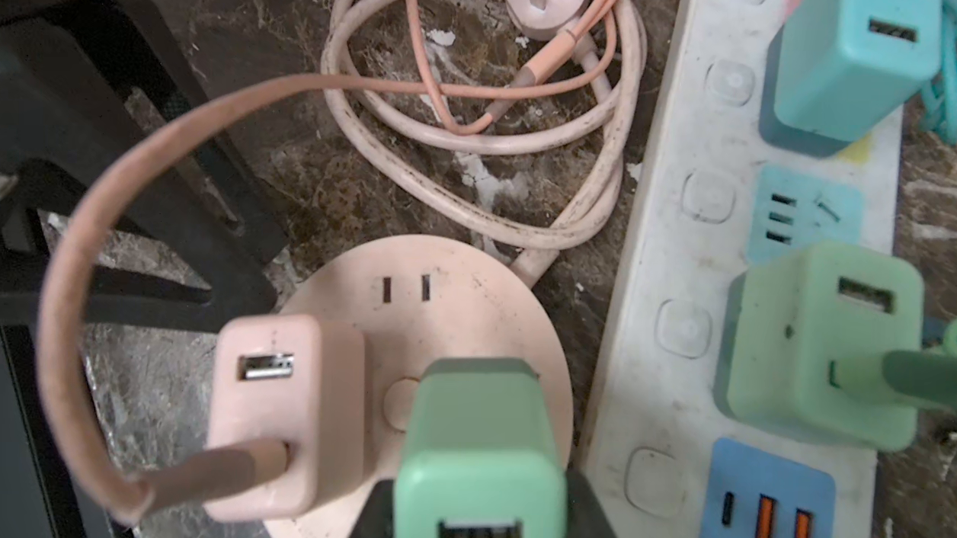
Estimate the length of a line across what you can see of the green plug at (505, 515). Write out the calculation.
Real size ≈ 2.5 cm
Edge pixels: (394, 515), (566, 515)
Size in pixels = 566 - 394 = 172 px
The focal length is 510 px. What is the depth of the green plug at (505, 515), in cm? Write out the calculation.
Distance from the camera = focal length · real size / size in pixels = 510 · 2.5 / 172 = 7.4 cm
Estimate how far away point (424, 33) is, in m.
0.227
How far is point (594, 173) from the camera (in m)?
0.187
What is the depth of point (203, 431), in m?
0.183
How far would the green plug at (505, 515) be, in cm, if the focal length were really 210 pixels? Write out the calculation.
Distance from the camera = focal length · real size / size in pixels = 210 · 2.5 / 172 = 3.1 cm
